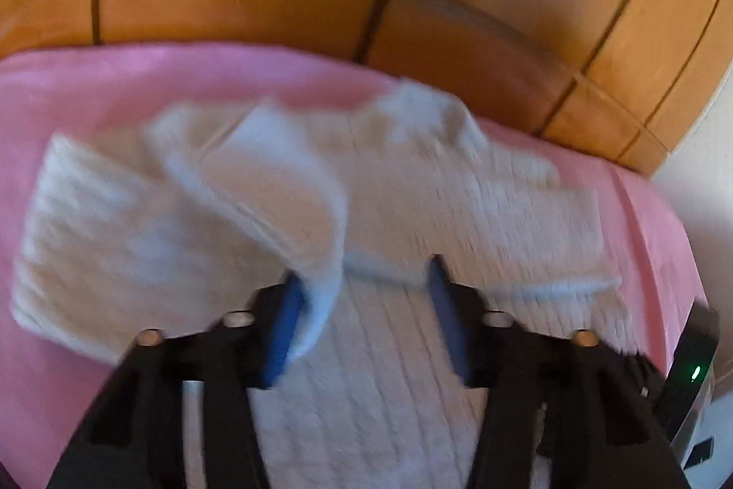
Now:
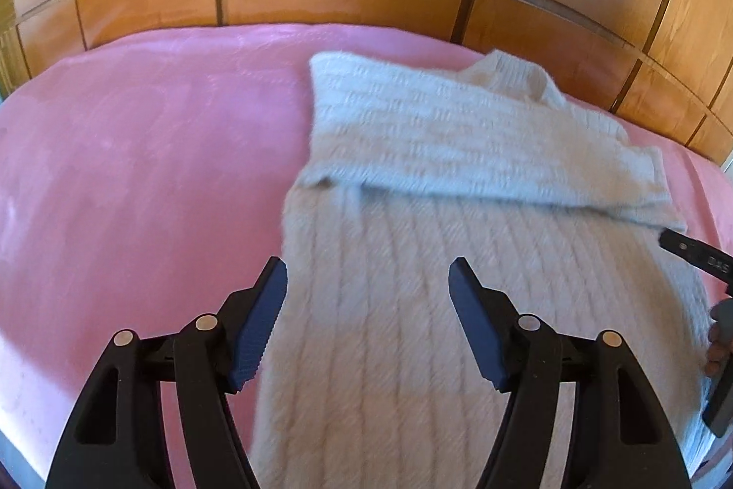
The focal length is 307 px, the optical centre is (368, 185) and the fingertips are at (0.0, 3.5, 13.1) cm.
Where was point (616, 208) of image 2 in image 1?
[547, 282]
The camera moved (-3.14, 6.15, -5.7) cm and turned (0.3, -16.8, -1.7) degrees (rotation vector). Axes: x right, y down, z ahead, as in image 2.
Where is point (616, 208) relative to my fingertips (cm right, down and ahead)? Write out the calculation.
Same point in image 1: (547, 282)
Lens distortion: too large to triangulate
Depth by eye: about 22.1 cm
Right of the camera: about 23.6 cm
Down from the camera: about 2.2 cm
From the fingertips = (right, down, depth) - fingertips = (23.6, 2.2, 22.1) - (0.0, 3.5, 13.1) = (23.6, -1.3, 9.0) cm
Would the fingertips close on that exact spot? no
